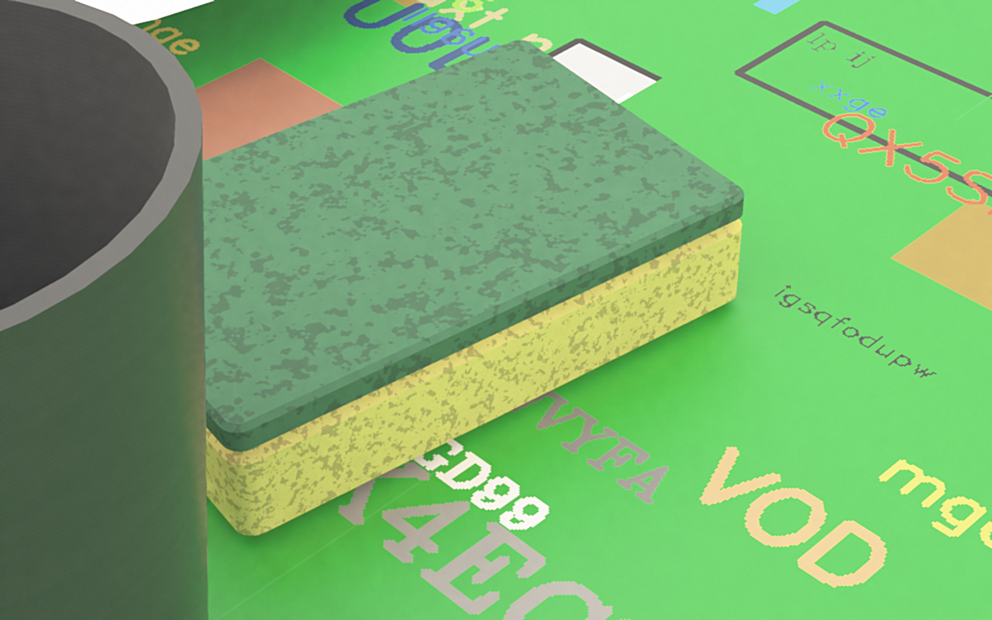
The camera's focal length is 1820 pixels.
Based on this photo, what's the distance between the sponge located at (437, 270) and the spot at pixel (671, 254)?
(a) 0.044 m (b) 0.075 m (c) 0.026 m
(a)
The sponge located at (437, 270) is less than 0.6 m from camera, true?
(a) Yes (b) No
(a)
please estimate depth for the spot at pixel (396, 160)
(a) 0.188 m (b) 0.339 m
(b)
Who's closer to the camera, the spot at pixel (527, 33) or the spot at pixel (511, 333)?
(a) the spot at pixel (511, 333) (b) the spot at pixel (527, 33)
(a)
Estimate the real-world distance between the spot at pixel (396, 160) and the spot at pixel (511, 333).
(a) 0.030 m (b) 0.048 m
(b)
From this vantage point, how far off is the spot at pixel (219, 419)?
(a) 0.285 m (b) 0.061 m (c) 0.618 m (d) 0.131 m
(a)
What distance is the spot at pixel (671, 254) from the camera at?
(a) 0.327 m (b) 0.554 m
(a)
